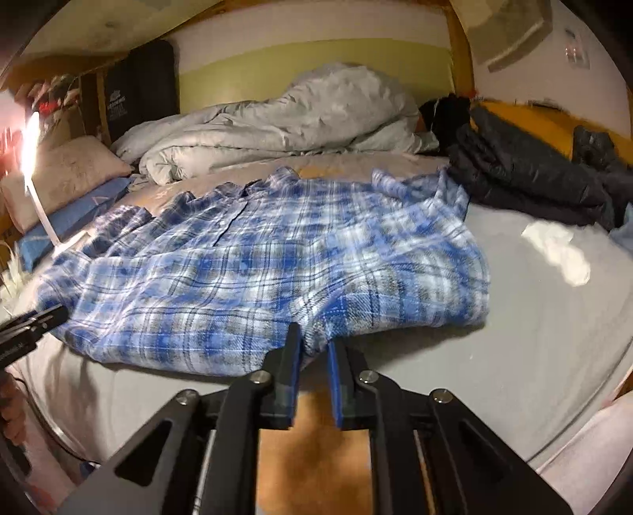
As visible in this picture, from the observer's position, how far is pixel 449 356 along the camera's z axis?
0.130 m

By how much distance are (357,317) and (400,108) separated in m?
0.796

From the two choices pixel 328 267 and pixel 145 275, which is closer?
pixel 328 267

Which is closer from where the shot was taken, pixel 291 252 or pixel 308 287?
pixel 308 287

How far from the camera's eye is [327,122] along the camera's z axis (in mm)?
666

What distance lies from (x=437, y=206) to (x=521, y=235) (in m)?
0.122

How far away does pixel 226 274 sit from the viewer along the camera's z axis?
220 mm

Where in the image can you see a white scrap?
(557, 254)

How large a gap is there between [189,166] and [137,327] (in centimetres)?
76.5

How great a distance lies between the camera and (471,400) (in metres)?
0.103

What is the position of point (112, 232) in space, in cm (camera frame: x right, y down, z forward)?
(-42.5, -7.5, 37.6)

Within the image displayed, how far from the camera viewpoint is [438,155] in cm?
65.8

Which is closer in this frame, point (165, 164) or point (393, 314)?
point (393, 314)

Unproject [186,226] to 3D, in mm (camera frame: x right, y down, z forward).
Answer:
(-207, -68, 354)

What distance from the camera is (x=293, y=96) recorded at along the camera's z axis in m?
0.709

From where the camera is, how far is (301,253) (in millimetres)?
229

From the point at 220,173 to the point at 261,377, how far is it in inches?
30.99

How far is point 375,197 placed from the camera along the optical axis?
13.36 inches
